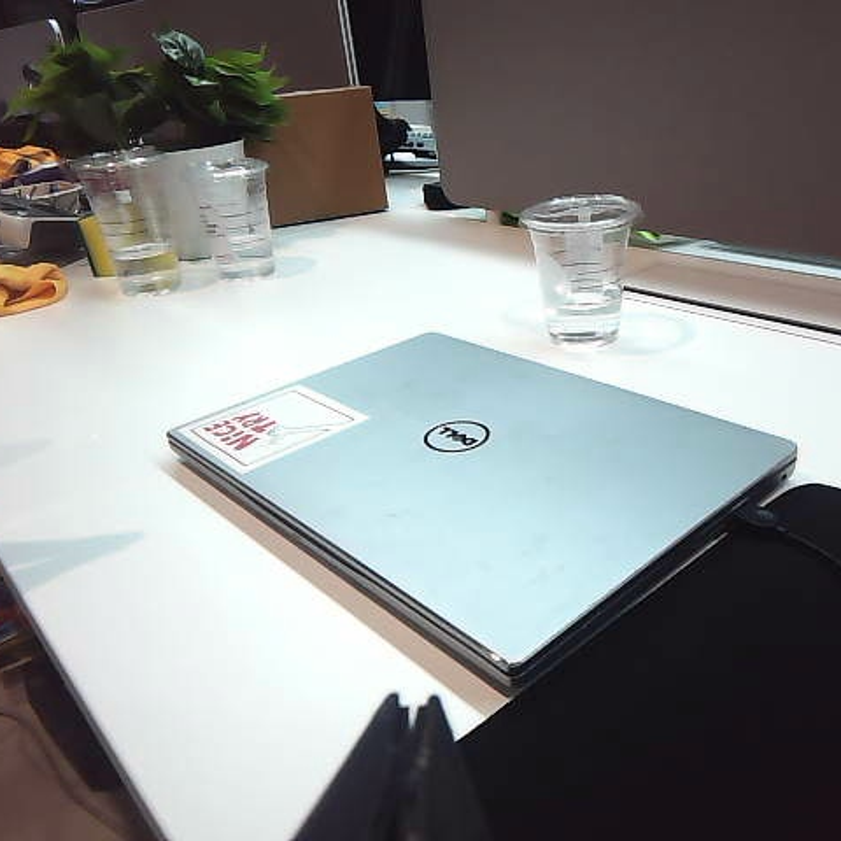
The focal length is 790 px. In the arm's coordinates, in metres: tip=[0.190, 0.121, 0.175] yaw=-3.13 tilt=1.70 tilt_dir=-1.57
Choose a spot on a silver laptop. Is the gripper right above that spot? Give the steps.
Silver laptop: pixel (508, 498)
Spot straight below the gripper: below the picture
Offset right in the picture ~ 0.006 m
Offset up in the picture ~ 0.288 m
Picture right, in the arm's axes = (cos(yaw), sin(yaw)) = (cos(-3.13), sin(-3.13)) = (-1.000, -0.012)
Picture up, in the arm's axes = (-sin(yaw), cos(yaw)) = (0.012, -1.000)
Move = offset right * picture right + offset up * picture up = 0.006 * (-1.000, -0.012) + 0.288 * (0.012, -1.000) = (-0.003, -0.288) m
Goal = tip + move = (0.190, 0.121) + (-0.003, -0.288) = (0.187, -0.167) m
Length of the move = sqrt((-0.003)**2 + (-0.288)**2) = 0.288 m
Lined up (within 0.02 m)? 0.288 >= 0.02, so no
